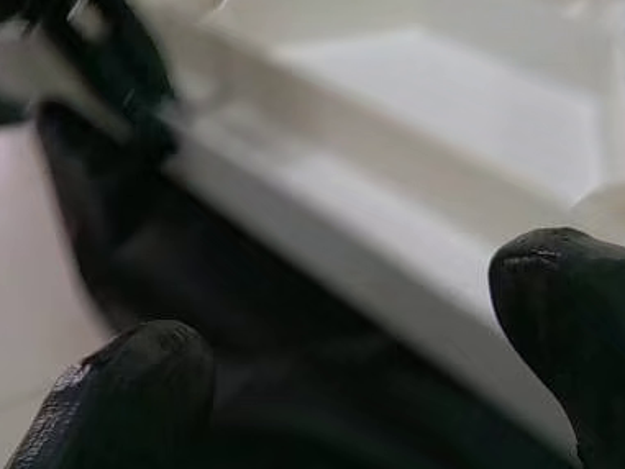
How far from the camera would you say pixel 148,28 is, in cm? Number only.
26.3
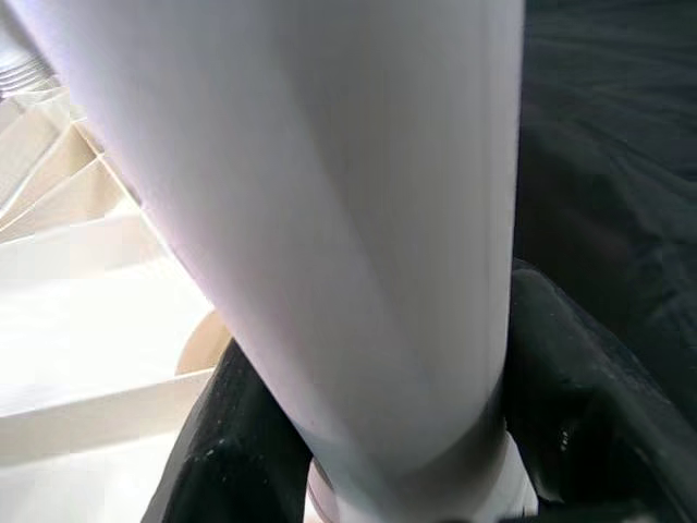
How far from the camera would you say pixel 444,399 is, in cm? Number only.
5.6
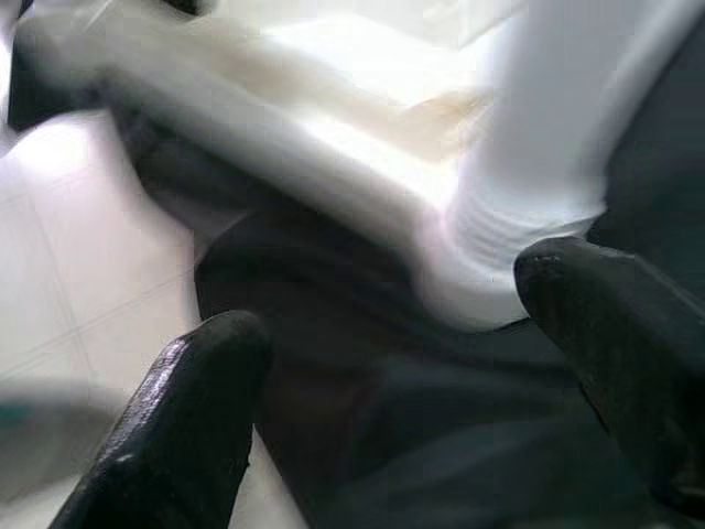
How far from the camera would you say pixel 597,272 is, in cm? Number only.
7.9
